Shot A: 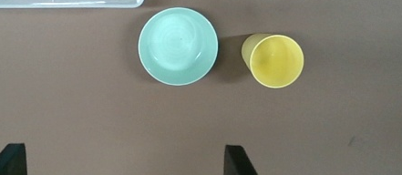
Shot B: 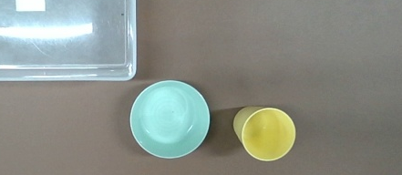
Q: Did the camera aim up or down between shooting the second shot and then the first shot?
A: Down
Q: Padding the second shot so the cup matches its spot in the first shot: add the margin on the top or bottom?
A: Bottom
